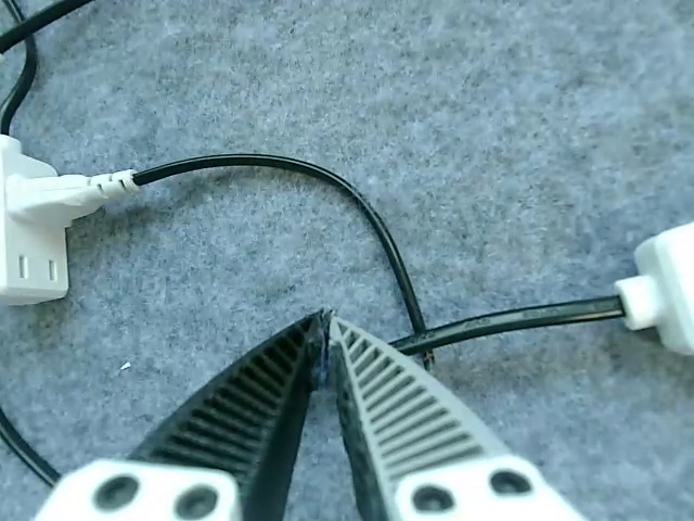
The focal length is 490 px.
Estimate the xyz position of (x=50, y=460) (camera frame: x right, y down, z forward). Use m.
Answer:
(-0.100, 0.067, 0.166)

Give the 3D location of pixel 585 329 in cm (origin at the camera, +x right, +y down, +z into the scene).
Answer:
(6.1, 1.7, 12.6)

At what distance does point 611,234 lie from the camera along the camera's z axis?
127mm

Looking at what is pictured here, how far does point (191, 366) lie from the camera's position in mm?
156

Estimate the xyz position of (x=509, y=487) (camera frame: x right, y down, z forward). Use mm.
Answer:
(26, 35, 78)

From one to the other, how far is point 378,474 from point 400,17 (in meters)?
0.132

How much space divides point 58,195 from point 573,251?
6.00 inches

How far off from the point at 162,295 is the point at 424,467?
0.368ft

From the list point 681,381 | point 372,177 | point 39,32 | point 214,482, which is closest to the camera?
point 214,482

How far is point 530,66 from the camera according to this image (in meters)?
0.139

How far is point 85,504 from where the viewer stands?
70 millimetres

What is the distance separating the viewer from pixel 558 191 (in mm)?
132

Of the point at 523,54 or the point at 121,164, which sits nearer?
the point at 523,54

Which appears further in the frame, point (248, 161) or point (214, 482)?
point (248, 161)

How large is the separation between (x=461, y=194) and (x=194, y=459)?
0.097 metres

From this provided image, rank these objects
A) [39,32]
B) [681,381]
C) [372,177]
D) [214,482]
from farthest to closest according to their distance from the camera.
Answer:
[39,32], [372,177], [681,381], [214,482]

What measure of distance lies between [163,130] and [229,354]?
0.081 meters

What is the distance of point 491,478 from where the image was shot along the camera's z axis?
0.077m

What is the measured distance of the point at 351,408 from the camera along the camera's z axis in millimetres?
101

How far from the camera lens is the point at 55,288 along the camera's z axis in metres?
0.165

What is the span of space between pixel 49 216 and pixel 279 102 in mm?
83

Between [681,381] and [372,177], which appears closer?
[681,381]

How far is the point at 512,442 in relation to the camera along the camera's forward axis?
0.128 m
